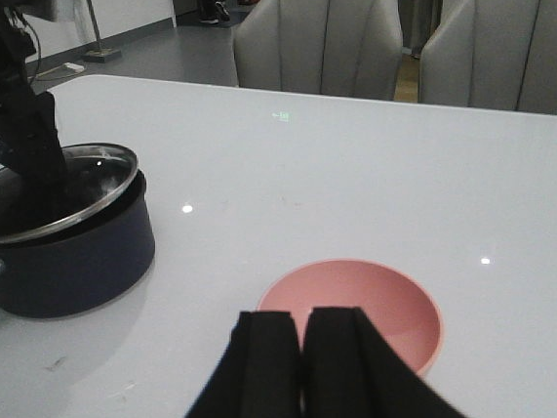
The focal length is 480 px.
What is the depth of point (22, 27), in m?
0.36
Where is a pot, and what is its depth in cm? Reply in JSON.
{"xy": [65, 245], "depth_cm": 39.7}
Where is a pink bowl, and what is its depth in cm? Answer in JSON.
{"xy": [400, 309], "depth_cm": 38.6}
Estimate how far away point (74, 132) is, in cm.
82.6
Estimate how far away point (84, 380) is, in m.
0.38
